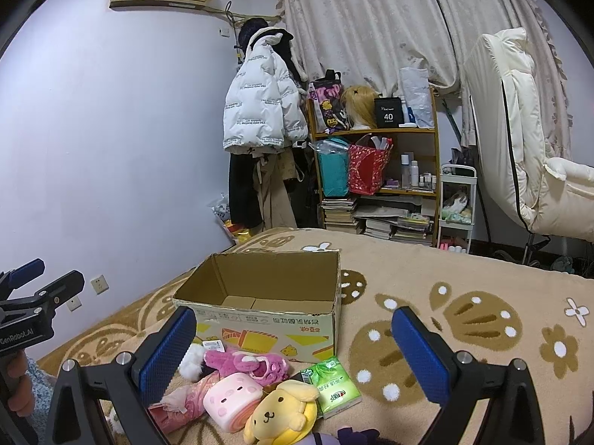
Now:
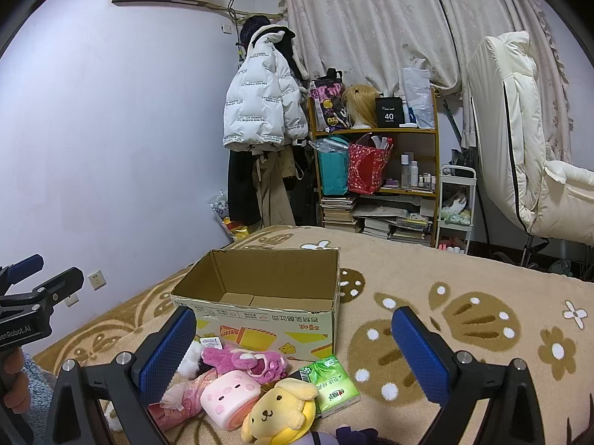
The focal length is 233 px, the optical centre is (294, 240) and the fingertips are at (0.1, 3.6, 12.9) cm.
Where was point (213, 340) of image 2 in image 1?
[215, 344]
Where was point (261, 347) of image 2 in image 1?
[263, 349]
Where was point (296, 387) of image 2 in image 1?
[297, 389]
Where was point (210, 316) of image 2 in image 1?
[211, 319]
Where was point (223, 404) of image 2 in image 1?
[226, 406]
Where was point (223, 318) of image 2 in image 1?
[225, 321]
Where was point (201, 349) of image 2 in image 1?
[204, 352]
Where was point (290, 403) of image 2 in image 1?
[291, 405]
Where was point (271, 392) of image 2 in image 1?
[273, 394]
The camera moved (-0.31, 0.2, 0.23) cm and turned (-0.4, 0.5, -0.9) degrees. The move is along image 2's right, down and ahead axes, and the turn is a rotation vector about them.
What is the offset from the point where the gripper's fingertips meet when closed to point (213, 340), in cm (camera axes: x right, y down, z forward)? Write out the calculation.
Match in image 1: (215, 344)
Lens distortion: too large to triangulate
Estimated depth ≈ 32.1 cm
Right of the camera ≈ -12.6 cm
Down from the camera ≈ 15.5 cm
From the fingertips = (right, down, depth) − fingertips = (-12.6, 15.5, 32.1) − (0.1, 3.6, 12.9) = (-12.7, 11.9, 19.2) cm
Between the fingers? no
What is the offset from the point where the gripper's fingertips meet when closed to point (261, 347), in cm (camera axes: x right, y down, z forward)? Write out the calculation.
Match in image 1: (263, 349)
Lens distortion: small
With the camera's turn undone = (263, 349) rotated by (0.4, -0.5, 0.9) degrees = (259, 347)
Shift in x = 259 − 261 = -2 px, too small to triangulate
Estimated depth ≈ 31.7 cm
Right of the camera ≈ -4.9 cm
Down from the camera ≈ 15.8 cm
From the fingertips = (right, down, depth) − fingertips = (-4.9, 15.8, 31.7) − (0.1, 3.6, 12.9) = (-5.0, 12.2, 18.8) cm
Between the fingers? no
